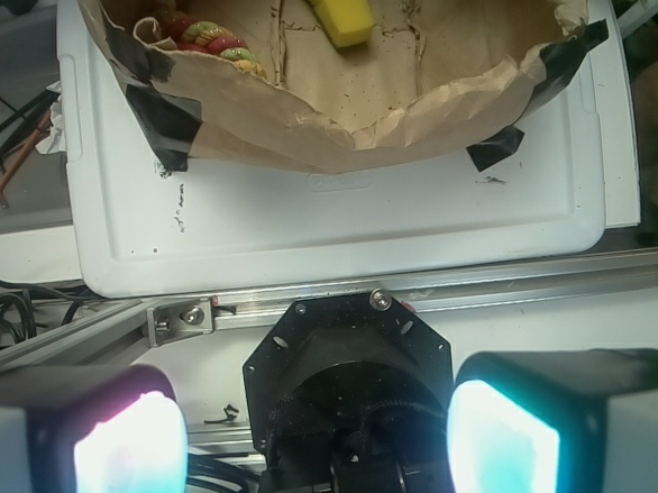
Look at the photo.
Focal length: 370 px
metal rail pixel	(256, 307)
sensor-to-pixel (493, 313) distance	0.31 metres.
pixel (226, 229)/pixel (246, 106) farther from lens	Pixel (226, 229).
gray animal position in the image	Not found.
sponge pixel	(343, 10)
